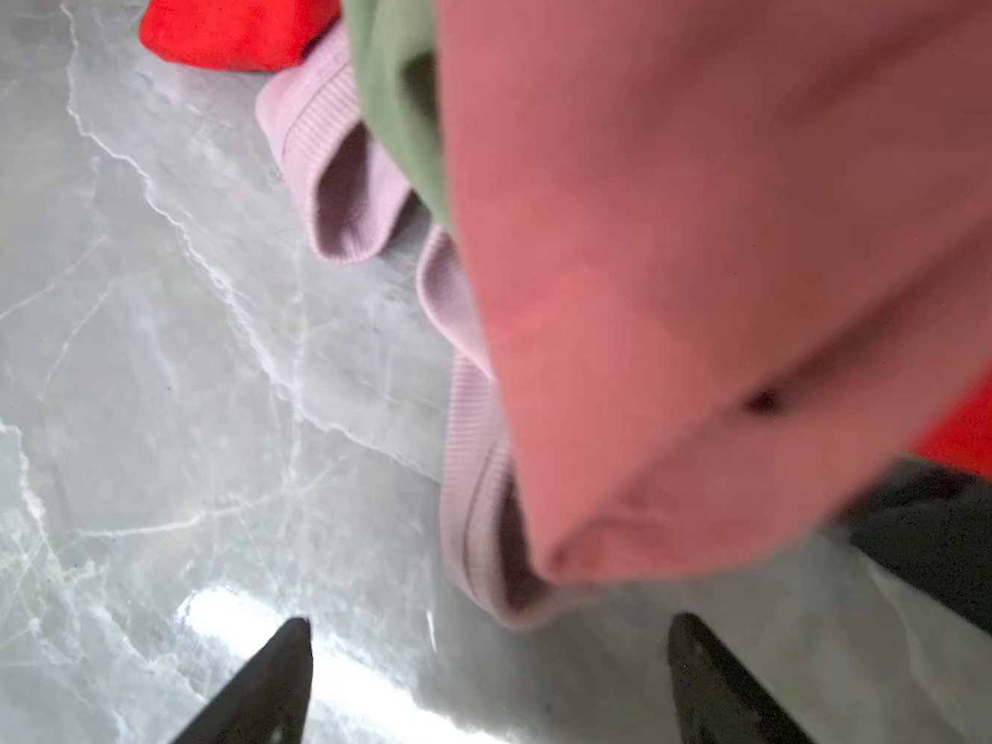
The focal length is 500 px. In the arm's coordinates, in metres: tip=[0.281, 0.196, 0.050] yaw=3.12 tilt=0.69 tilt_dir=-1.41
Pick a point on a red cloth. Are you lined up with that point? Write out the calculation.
Red cloth: pixel (244, 3)
Where the gripper would land if lowered vertically: (506, 592)
Offset right in the image ≈ -0.067 m
Offset up in the image ≈ 0.148 m
Image right, in the arm's axes = (cos(yaw), sin(yaw)) = (cos(3.12), sin(3.12)) = (-1.000, 0.022)
Image up, in the arm's axes = (-sin(yaw), cos(yaw)) = (-0.022, -1.000)
Move = offset right × image right + offset up × image up = -0.067 × (-1.000, 0.022) + 0.148 × (-0.022, -1.000) = (0.064, -0.149) m
New position = tip + move = (0.281, 0.196) + (0.064, -0.149) = (0.345, 0.047) m
Distance to move = √(0.064² + (-0.149)²) = 0.162 m
Lined up (within 0.02 m)? 0.162 ≥ 0.02, so no
